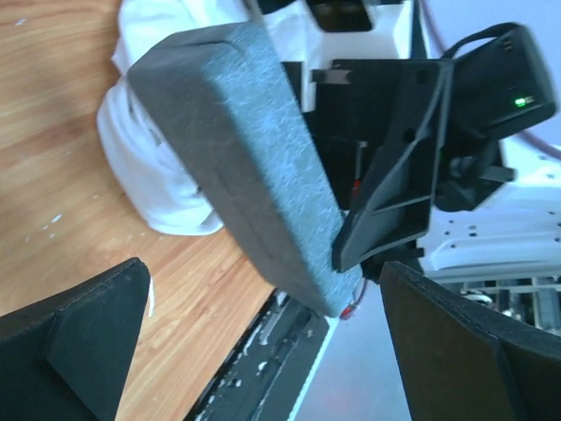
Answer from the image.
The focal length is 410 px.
**Depth check: is the surface at (445, 342) in front of the surface at (44, 174) from the camera's point of view? Write 1 for yes and 0 for no.**
1

**Out of the surface at (199, 235) and the surface at (531, 394), which is closer in? Tell me briefly.**
Going with the surface at (531, 394).

**Of the two, the surface at (112, 291) and the surface at (482, 347), which is closest to the camera? Tell me briefly.**
It's the surface at (482, 347).

**Give me the range from the camera to the surface at (555, 252). In inches, please. Tell me briefly.**
The depth is 18.4 inches.

**In the actual world, the surface at (482, 347) is how far from the surface at (531, 394) (inches)? Tell me briefly.**
0.5 inches or so.

